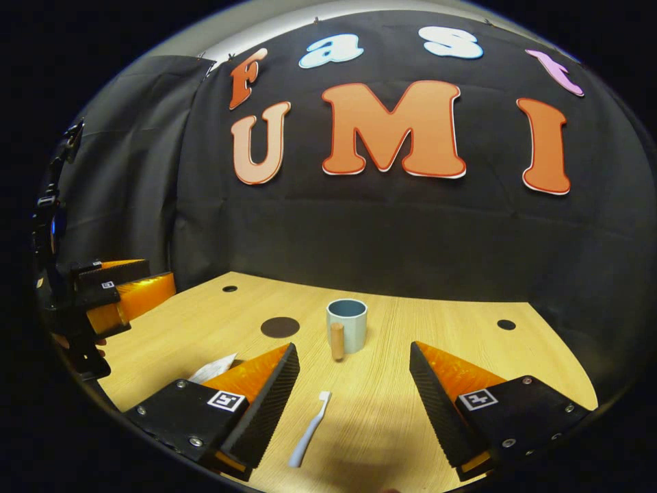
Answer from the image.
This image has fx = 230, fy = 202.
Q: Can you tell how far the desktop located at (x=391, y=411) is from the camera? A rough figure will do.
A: roughly 22 centimeters
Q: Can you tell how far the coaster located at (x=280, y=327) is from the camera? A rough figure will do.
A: roughly 47 centimeters
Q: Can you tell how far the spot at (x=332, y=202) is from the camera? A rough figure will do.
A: roughly 57 centimeters
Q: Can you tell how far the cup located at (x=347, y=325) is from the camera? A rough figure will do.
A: roughly 34 centimeters
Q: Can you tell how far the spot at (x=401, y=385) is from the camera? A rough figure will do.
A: roughly 27 centimeters
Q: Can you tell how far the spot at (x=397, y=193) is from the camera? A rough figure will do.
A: roughly 49 centimeters
